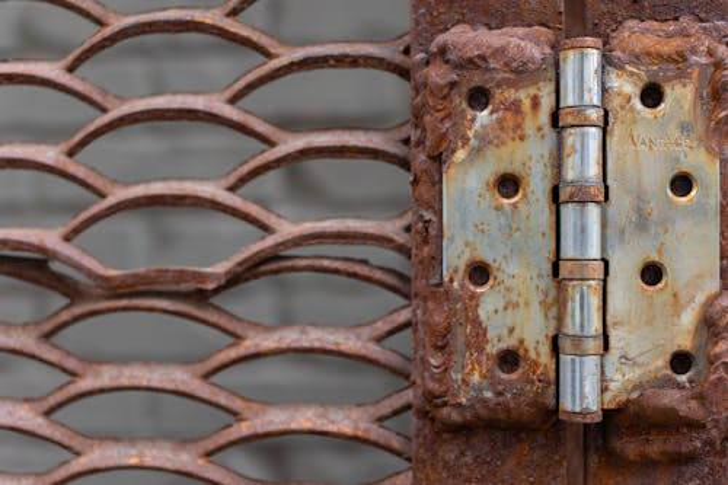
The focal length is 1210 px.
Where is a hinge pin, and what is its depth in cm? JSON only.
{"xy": [580, 230], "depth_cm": 32.8}
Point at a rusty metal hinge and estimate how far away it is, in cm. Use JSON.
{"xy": [571, 222], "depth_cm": 32.9}
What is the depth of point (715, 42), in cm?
33.3
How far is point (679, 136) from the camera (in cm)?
32.9
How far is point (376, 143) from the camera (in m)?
0.374
